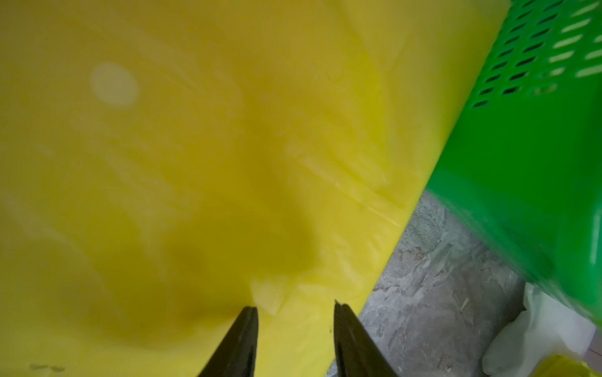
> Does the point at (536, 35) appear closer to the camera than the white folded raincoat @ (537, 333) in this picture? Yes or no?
yes
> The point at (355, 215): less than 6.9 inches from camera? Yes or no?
yes
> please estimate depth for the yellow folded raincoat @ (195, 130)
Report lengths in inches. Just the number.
3.4
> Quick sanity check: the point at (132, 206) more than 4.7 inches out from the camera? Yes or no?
no
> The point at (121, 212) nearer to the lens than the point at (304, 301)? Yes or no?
yes
